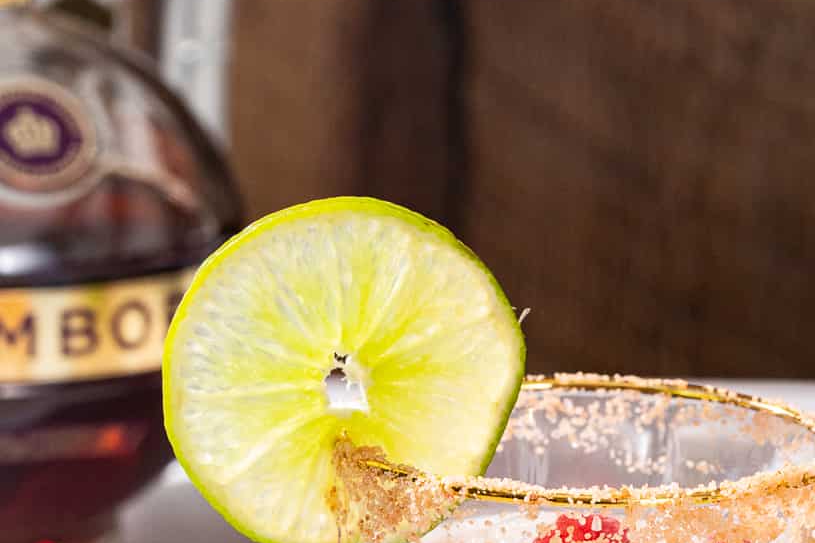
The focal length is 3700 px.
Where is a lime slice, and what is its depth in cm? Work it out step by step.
Pixel: (335, 362)
Endpoints: (173, 445), (493, 279)
Size in pixels = √((493 − 173)² + (445 − 279)²) = 360 px
Physical size ≈ 5.7 cm
Distance from the camera = focal length × physical size / size in pixels = 3700 × 5.7 / 360 = 58.6 cm
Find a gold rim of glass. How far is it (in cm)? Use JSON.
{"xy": [648, 493], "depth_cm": 56.4}
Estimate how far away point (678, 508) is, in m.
0.564
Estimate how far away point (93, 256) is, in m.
0.801
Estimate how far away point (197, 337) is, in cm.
59.2
